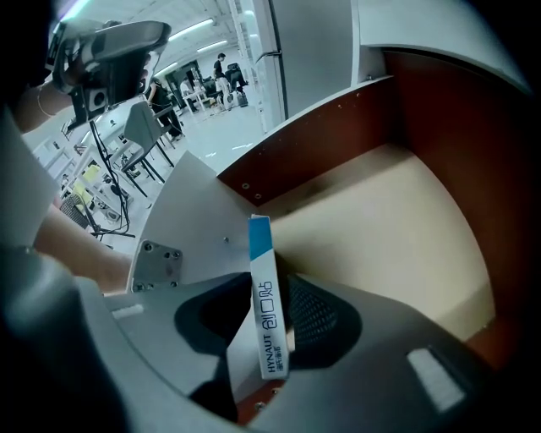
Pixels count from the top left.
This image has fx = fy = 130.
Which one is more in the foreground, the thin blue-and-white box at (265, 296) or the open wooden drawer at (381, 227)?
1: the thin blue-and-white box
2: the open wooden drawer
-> 1
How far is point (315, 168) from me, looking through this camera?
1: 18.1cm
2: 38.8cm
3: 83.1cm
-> 1
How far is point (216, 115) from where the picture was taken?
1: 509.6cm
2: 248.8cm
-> 2
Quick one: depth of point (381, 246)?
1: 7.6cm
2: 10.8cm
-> 2
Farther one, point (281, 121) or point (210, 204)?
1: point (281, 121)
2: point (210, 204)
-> 1
